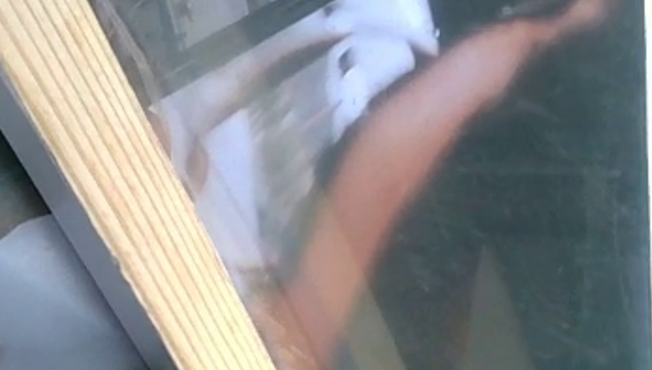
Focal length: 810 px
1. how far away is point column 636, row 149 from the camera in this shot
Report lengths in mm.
Roughly 229 mm from the viewpoint.
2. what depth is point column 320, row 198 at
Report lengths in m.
Close to 0.17 m.
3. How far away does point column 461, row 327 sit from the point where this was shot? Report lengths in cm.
About 20 cm from the camera.
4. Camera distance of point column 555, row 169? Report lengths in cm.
21 cm from the camera.
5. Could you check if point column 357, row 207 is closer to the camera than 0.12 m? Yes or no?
No
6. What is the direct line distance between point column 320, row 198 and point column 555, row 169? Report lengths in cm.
7 cm
